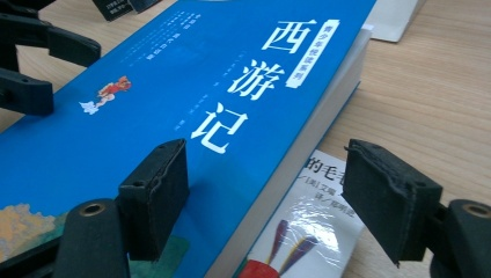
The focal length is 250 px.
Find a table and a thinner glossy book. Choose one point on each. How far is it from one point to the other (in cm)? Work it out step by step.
Table: pixel (429, 99), depth: about 15.7 cm
Thinner glossy book: pixel (307, 231), depth: about 11.8 cm
Offset in the image plane: about 11.0 cm
Depth offset = 15.7 - 11.8 = 3.9 cm
Straight-line distance = sqrt(offset in the image plane^2 + depth offset^2) = sqrt(11.0^2 + 3.9^2) = 11.7 cm
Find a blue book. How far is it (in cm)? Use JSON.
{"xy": [191, 87], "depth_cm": 13.4}
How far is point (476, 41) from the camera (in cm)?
17.5
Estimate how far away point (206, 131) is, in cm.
11.7
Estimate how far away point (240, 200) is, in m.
0.09
